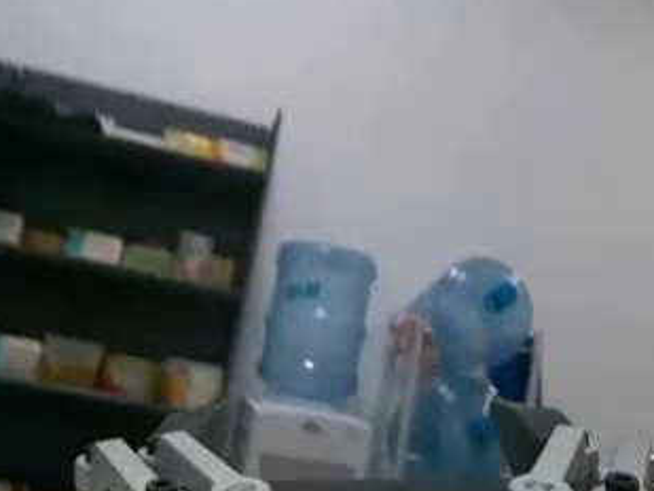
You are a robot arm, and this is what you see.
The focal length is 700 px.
If I drew a straight line from the point at column 572, row 235 to the point at column 496, row 121, how long would it be in m? Use a full sentence.
Answer: The direct distance between the point at column 572, row 235 and the point at column 496, row 121 works out to 0.44m.
Can you tell how far the point at column 456, row 94 is from the camera in m? Use a full sentence.
Answer: The image puts the point at column 456, row 94 at a depth of 2.20m.
Which one is closer up, the point at column 496, row 191 or the point at column 515, row 299? Use a full sentence.
Answer: Comparing how far the point at column 496, row 191 and the point at column 515, row 299 are from the camera, the nearer is the point at column 515, row 299.
Going by depth from the camera, is the point at column 572, row 235 the nearer one relative to the point at column 447, row 405?
Answer: No.
what depth is the point at column 496, row 121 at
Answer in m. Use a full sentence.
Answer: The point at column 496, row 121 sits 2.22m from the camera.
Tell me the distance from the viewpoint to the point at column 64, row 489. Answer in m. Use a full sentence.
Answer: The z-distance from the camera to the point at column 64, row 489 is 1.81m.
Give the 3D distance separating the point at column 447, row 405 and the point at column 496, row 191. Answer in m. Use a full sentence.
Answer: A straight line from the point at column 447, row 405 to the point at column 496, row 191 would be 0.75m long.
